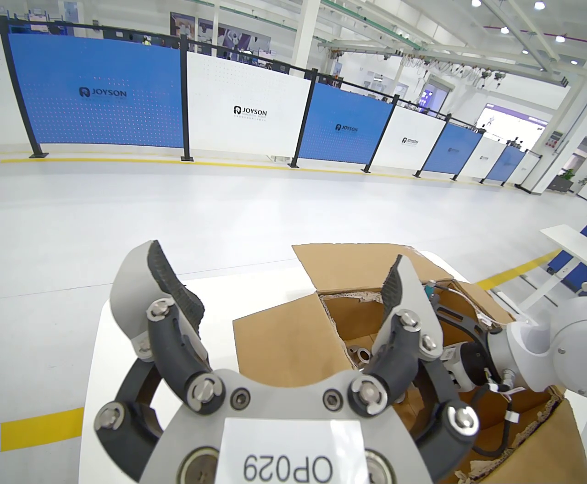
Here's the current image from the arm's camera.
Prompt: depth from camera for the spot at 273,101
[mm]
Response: It's roughly 2514 mm from the lens.

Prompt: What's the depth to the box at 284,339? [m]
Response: 0.260 m from the camera.

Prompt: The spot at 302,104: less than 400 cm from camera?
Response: yes

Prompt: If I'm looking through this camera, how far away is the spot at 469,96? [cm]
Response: About 584.7 cm.

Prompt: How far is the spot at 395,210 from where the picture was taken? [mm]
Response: The spot at 395,210 sits about 2774 mm away.

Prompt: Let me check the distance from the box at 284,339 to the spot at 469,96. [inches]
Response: Roughly 350.6 in in a straight line.

